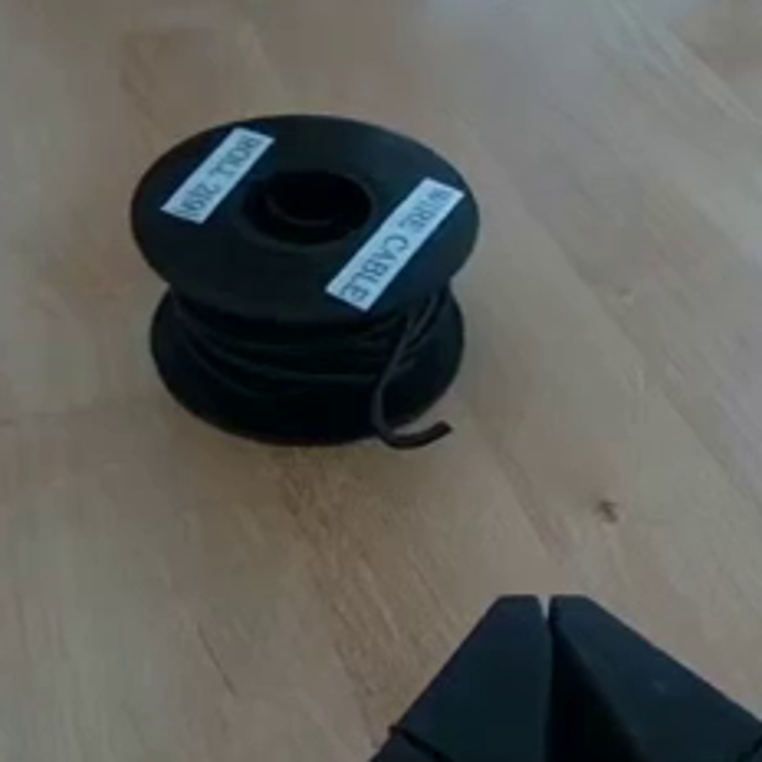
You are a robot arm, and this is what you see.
Prompt: I'm wondering whether the small black spool at column 284, row 198 is less wide than 3 centimeters. (yes/no)
Response: no

Prompt: What's the camera's distance to the small black spool at column 284, row 198 (centimetres)? Roughly is fine.
Response: 22

